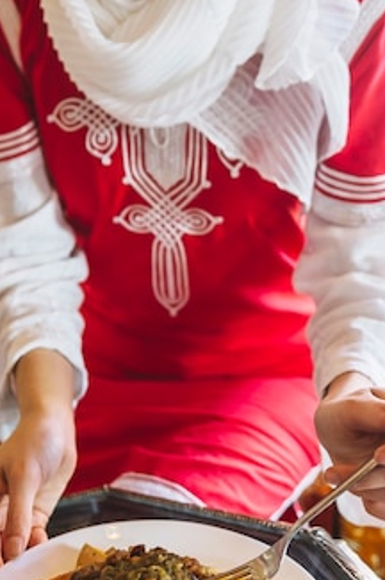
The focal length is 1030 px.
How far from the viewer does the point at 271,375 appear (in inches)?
57.1

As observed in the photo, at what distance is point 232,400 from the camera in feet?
4.53

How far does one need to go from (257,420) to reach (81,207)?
39 centimetres

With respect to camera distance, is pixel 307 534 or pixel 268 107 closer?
pixel 307 534

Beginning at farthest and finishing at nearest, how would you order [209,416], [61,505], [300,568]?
[209,416], [61,505], [300,568]

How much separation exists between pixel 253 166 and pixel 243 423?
1.10 feet

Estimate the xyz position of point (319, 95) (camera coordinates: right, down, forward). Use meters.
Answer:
(0.16, -0.25, 1.31)

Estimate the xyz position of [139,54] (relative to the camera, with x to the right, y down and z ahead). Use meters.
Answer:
(-0.06, -0.29, 1.27)

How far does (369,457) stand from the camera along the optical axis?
1023 mm

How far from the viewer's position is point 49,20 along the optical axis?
4.43 feet

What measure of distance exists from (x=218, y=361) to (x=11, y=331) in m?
0.29

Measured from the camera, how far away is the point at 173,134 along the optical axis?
136 centimetres

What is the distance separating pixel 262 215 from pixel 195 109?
173 mm

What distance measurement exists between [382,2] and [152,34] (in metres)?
0.31

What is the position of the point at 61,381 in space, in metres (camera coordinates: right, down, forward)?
(-0.16, 0.11, 1.29)

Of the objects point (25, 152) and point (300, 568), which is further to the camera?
point (25, 152)

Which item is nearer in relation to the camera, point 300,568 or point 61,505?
point 300,568

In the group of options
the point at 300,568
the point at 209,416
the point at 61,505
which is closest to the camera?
the point at 300,568

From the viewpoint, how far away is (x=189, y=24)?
1268 mm

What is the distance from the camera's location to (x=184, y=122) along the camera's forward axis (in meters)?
1.33

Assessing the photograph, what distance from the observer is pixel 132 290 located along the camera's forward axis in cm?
146

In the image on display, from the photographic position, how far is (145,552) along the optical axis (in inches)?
36.2

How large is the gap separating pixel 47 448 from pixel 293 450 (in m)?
0.37
